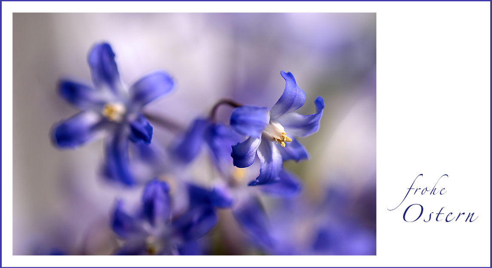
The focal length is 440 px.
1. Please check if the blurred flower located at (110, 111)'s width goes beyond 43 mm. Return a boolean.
False
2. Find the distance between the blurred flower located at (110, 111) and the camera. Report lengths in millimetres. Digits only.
98
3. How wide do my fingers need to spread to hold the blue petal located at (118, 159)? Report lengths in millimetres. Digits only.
5
